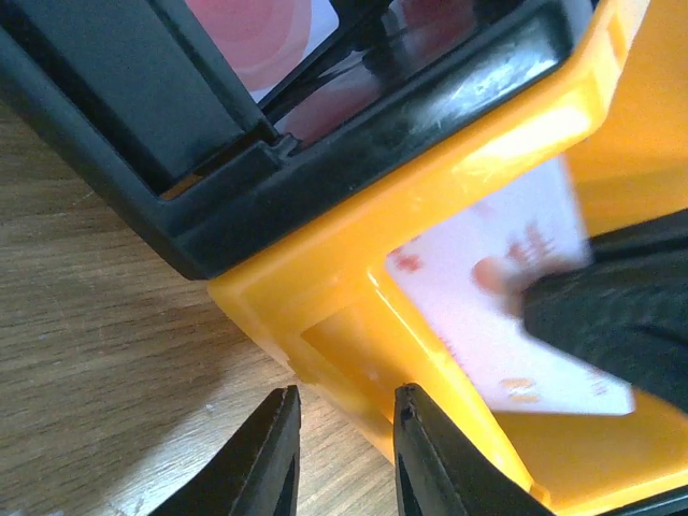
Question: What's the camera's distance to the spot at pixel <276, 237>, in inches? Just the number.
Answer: 2.6

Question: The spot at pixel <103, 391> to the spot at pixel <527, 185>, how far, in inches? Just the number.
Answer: 3.7

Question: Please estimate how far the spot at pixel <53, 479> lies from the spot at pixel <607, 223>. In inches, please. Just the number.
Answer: 7.7

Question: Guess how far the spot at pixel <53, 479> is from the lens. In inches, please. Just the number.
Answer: 3.2

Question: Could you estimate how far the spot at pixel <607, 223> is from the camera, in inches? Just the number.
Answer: 6.7

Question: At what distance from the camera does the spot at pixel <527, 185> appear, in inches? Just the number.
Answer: 3.1

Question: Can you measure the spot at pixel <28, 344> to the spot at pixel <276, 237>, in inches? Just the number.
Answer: 2.1

